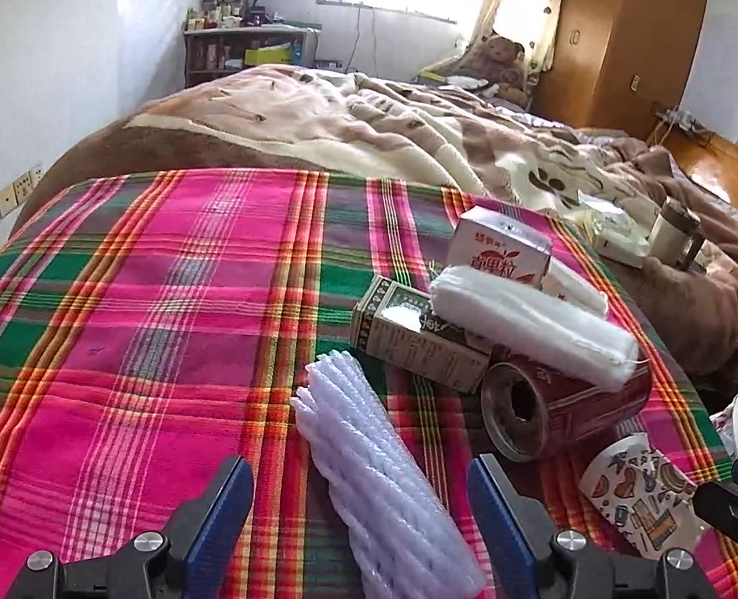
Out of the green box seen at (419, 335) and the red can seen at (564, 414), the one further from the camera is the green box.
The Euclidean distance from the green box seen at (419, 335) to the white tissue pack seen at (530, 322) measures 5.4 cm.
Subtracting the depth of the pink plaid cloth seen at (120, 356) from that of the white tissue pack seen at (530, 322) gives -2.7 cm.
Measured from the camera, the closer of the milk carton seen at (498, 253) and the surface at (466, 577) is the surface at (466, 577).
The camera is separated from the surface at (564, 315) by 15.5 cm.
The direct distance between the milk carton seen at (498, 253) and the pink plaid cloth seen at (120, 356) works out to 20.0 cm.
